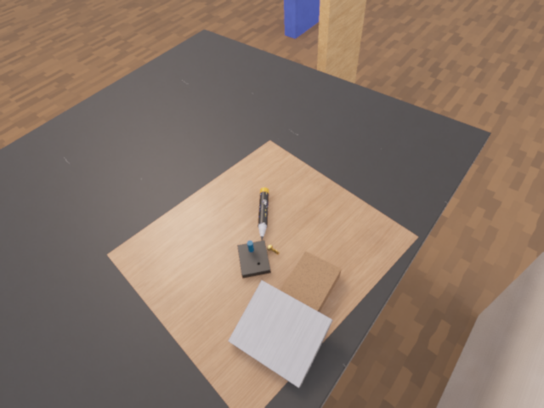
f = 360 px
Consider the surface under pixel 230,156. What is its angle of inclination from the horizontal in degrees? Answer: 0
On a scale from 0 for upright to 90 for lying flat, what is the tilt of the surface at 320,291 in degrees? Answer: 90
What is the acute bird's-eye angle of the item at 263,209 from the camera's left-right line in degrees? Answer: 88
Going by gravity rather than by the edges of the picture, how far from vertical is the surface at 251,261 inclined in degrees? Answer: 90
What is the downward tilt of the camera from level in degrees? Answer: 51
